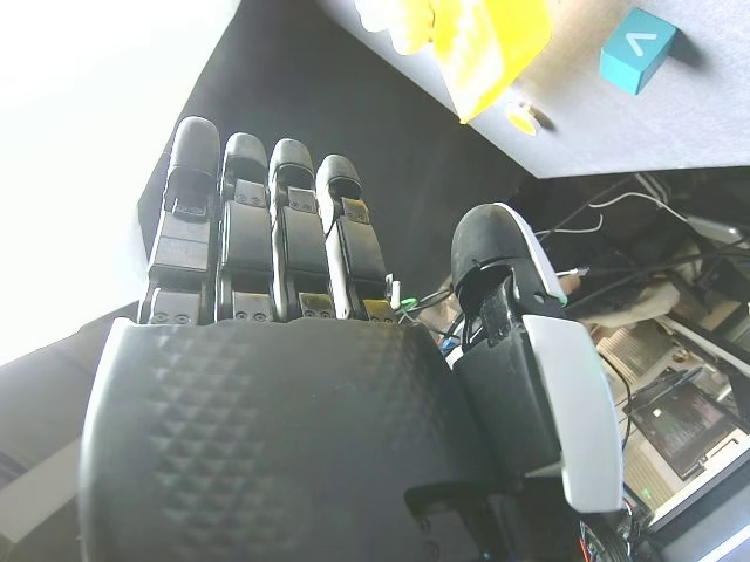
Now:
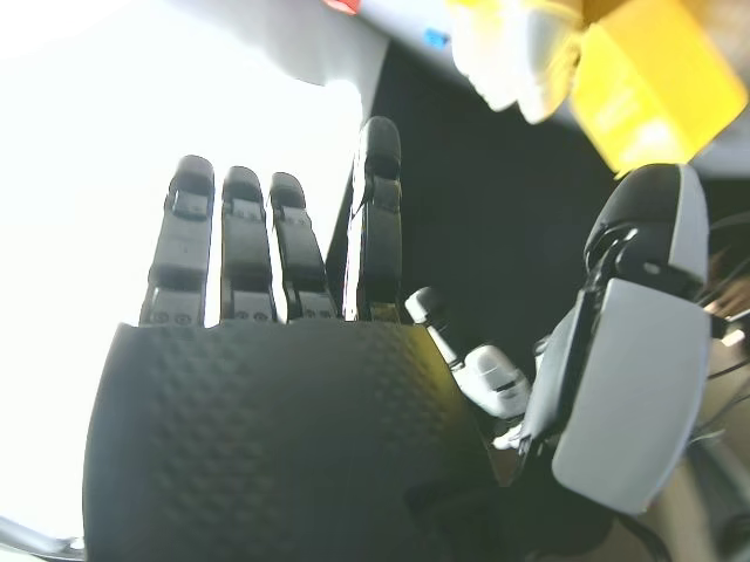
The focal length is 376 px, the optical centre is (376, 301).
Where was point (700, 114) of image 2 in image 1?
[520, 29]
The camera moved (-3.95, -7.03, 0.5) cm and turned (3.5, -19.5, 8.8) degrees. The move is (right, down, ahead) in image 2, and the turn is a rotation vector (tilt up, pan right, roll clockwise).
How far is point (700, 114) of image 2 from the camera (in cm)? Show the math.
Match in image 1: (520, 29)
Lens distortion: too large to triangulate
Depth by eye ~ 18.6 cm
